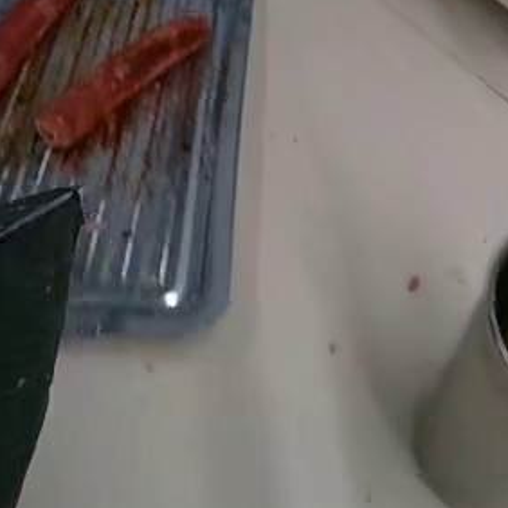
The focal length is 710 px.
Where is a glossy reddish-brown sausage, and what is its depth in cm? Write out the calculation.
Pixel: (67, 119)
Endpoints: (108, 57), (136, 95)
Span in the image = √((136 - 108)² + (95 - 57)²) = 47 px
Real span ≈ 1.9 cm
Depth = focal length × real span / span in the image = 710 × 1.9 / 47 = 28.7 cm
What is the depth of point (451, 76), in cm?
36.5
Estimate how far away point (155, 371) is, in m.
0.236
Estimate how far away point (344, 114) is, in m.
0.332
